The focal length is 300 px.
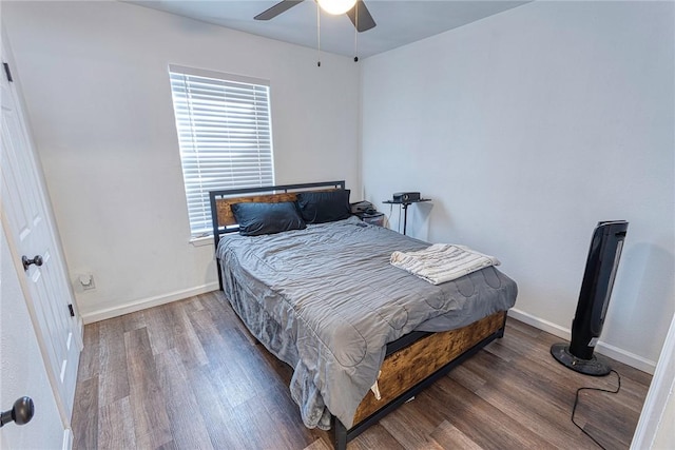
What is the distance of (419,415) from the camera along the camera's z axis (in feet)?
5.48

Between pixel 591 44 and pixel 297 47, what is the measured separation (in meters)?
2.57

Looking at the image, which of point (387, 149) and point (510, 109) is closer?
point (510, 109)

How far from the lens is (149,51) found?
244 centimetres

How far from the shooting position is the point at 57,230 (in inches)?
89.4

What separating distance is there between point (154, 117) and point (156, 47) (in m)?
0.56

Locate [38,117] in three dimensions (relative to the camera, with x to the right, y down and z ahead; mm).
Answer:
(-2143, -771, 2119)

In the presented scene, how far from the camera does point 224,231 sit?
3.07 m

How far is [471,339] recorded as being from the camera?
6.74ft

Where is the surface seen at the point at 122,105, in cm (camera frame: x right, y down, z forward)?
(-174, -97, 240)

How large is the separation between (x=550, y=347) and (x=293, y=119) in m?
3.21

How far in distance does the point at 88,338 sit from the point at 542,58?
411 centimetres

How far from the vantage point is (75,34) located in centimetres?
216

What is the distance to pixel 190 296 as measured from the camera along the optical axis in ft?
9.83

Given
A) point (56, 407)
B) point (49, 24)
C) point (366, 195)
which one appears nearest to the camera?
point (56, 407)

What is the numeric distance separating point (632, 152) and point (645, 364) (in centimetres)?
143

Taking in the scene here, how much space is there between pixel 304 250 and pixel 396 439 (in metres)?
1.43

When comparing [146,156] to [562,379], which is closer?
[562,379]

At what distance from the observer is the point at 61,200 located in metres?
2.28

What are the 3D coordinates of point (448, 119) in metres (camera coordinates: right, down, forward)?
(1.10, -1.04, 2.91)

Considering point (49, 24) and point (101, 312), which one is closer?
point (49, 24)

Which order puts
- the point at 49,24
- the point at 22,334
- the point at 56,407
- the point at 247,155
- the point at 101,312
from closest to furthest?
the point at 22,334 → the point at 56,407 → the point at 49,24 → the point at 101,312 → the point at 247,155

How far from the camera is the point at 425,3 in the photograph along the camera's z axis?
228 centimetres
